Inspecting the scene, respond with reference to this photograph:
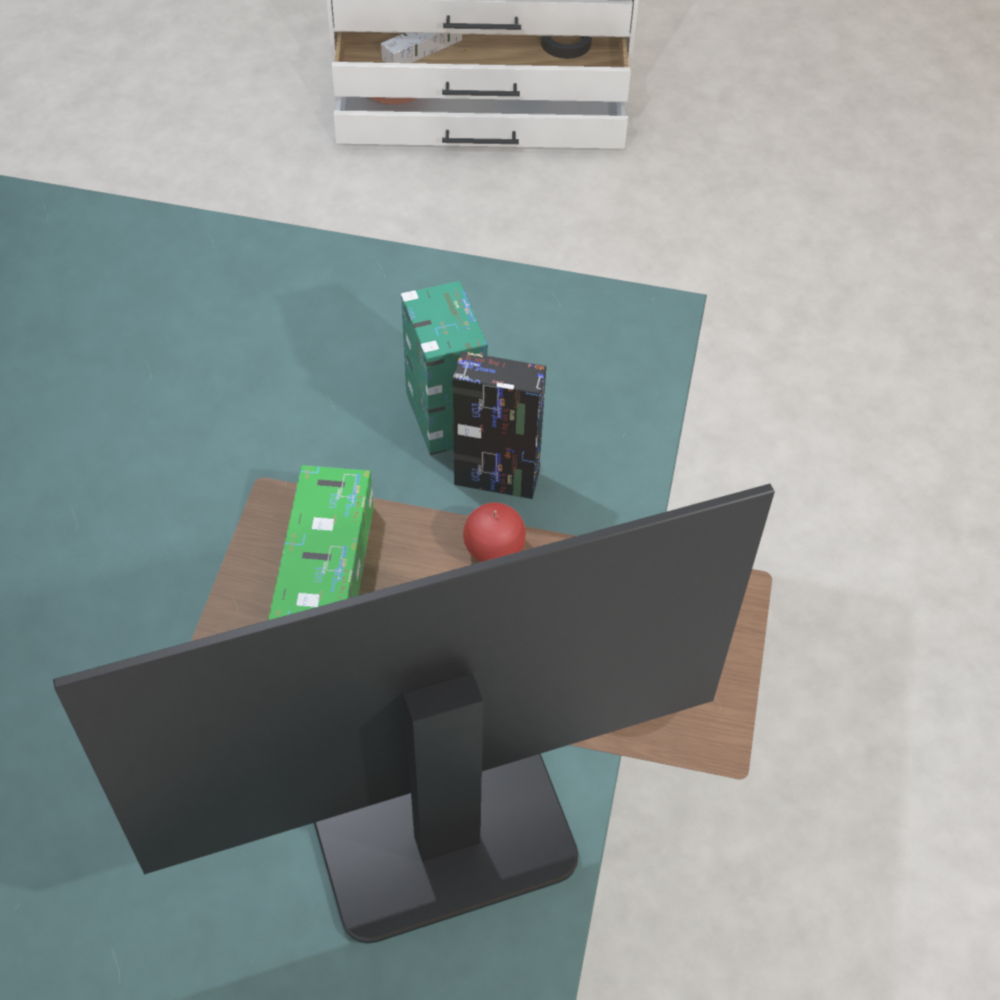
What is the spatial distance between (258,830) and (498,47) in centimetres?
223.3

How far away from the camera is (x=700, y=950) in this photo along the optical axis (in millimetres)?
1983

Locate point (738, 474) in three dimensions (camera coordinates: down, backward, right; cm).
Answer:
(-4.5, -248.1, 41.7)

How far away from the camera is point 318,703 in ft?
3.41

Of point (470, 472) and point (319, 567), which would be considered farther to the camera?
point (470, 472)

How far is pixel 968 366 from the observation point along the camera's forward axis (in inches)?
104.00

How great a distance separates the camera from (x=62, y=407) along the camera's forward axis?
1.59 m

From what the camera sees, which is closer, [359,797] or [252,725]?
[252,725]

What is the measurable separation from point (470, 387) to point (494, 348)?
0.26 metres

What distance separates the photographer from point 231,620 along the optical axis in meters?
1.43

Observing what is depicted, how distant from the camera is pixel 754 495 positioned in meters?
1.01

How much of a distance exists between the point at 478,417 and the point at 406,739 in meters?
0.41

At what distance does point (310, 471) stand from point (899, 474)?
4.475ft

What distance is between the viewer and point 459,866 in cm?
126.9

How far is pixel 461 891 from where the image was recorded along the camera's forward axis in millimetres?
1255

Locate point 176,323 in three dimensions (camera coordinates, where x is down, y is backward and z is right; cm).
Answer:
(-20.7, -166.7, -38.0)

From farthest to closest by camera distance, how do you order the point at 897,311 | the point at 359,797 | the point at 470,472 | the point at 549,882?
the point at 897,311, the point at 470,472, the point at 549,882, the point at 359,797

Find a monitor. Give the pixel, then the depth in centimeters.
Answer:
(416, 713), 105.7 centimeters
